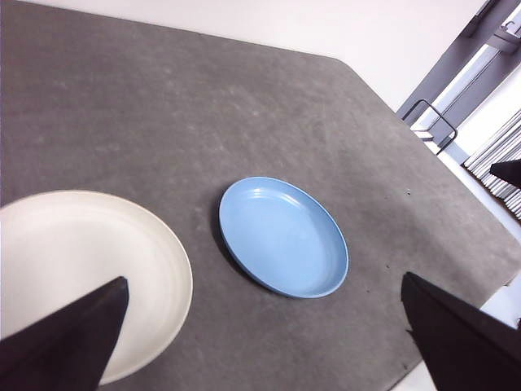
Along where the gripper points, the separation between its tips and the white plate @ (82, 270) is 21.7cm.
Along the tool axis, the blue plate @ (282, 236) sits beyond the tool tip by 36.9cm.
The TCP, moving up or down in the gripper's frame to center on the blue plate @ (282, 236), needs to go 16.8cm down.
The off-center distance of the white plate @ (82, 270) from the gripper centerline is 18.5cm to the left.
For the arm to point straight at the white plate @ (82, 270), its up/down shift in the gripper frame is 12.8cm down.
